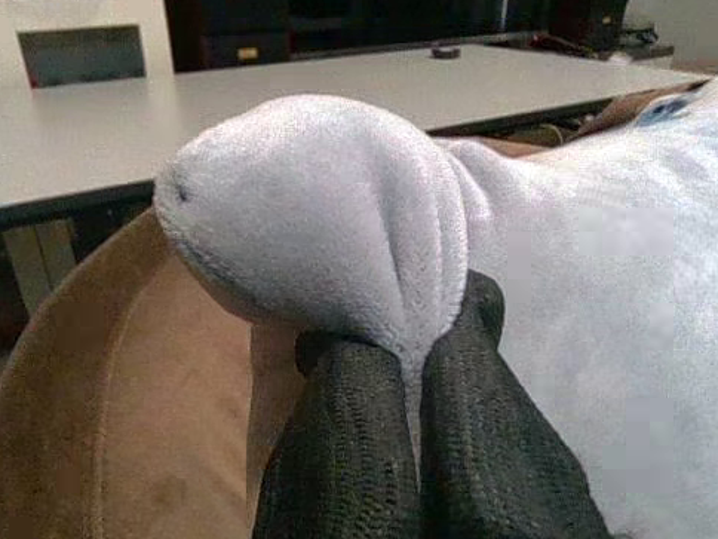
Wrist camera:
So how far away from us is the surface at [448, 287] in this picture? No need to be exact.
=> 88 millimeters
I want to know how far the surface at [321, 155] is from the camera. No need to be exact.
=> 83 millimeters
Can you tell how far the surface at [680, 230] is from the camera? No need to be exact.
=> 133 millimeters
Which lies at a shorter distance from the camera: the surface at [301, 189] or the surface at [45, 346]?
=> the surface at [301, 189]
